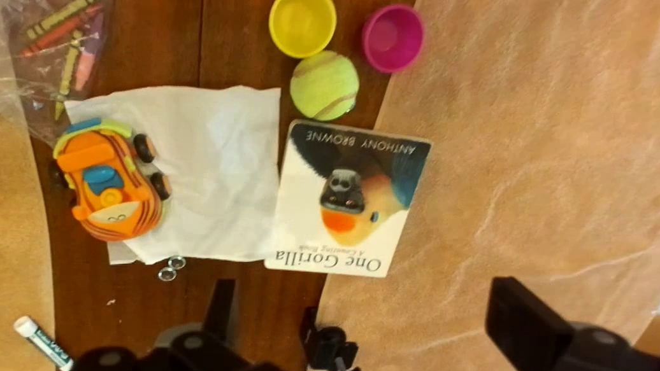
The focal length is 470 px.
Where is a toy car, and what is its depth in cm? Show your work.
Pixel: (103, 154)
Edges: (86, 121), (138, 235)
Apparent size = sqrt((138 - 86)^2 + (235 - 121)^2) = 125 px
Real size ≈ 12.1 cm
Distance from the camera = focal length * real size / apparent size = 470 * 12.1 / 125 = 45.5 cm
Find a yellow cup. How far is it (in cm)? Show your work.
Pixel: (301, 18)
Edges: (269, 29), (334, 29)
Apparent size = 334 - 269 = 65 px
Real size ≈ 5.9 cm
Distance from the camera = focal length * real size / apparent size = 470 * 5.9 / 65 = 42.7 cm
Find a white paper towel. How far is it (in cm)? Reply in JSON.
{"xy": [211, 128], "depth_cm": 47.4}
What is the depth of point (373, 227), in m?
0.569
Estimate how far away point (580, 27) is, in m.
0.490
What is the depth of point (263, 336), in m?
0.643
